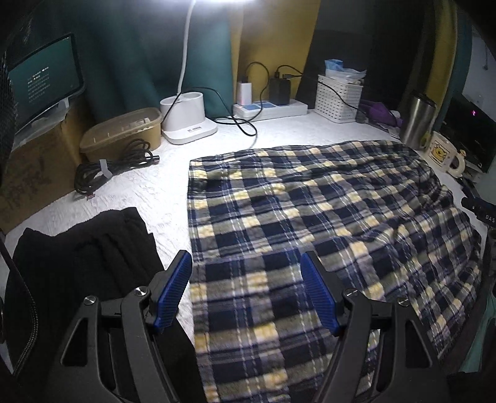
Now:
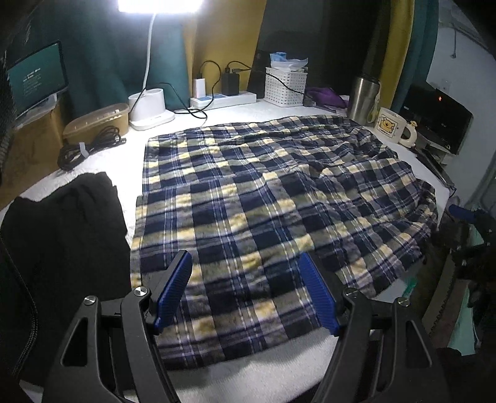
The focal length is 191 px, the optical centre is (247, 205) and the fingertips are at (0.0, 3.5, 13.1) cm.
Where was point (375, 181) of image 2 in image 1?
[440, 238]
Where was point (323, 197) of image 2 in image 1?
[405, 273]
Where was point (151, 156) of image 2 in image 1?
[197, 191]
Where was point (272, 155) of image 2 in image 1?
[344, 200]
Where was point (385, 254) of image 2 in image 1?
[440, 327]
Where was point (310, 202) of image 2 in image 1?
[396, 284]
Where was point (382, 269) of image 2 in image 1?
[435, 341]
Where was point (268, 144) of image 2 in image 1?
[338, 183]
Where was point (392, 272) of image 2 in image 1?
[442, 343]
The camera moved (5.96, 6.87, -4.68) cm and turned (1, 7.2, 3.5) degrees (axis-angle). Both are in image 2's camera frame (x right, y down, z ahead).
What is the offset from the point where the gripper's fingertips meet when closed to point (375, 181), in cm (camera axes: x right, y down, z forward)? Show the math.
Same point in image 1: (440, 238)
Lens distortion: too large to triangulate
Depth ~ 23.5 cm
Right of the camera ~ 19.1 cm
Down from the camera ~ -3.6 cm
Offset = (right, down, depth) - fingertips = (19.1, -3.6, 23.5) - (0.0, 3.5, 13.1) = (19.1, -7.1, 10.4) cm
Between the fingers? no
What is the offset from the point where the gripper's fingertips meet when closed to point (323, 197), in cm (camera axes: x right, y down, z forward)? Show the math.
Same point in image 1: (405, 273)
Lens distortion: too large to triangulate
Depth ~ 19.4 cm
Right of the camera ~ 8.2 cm
Down from the camera ~ -0.8 cm
Offset = (right, down, depth) - fingertips = (8.2, -0.8, 19.4) - (0.0, 3.5, 13.1) = (8.2, -4.3, 6.3) cm
Between the fingers? no
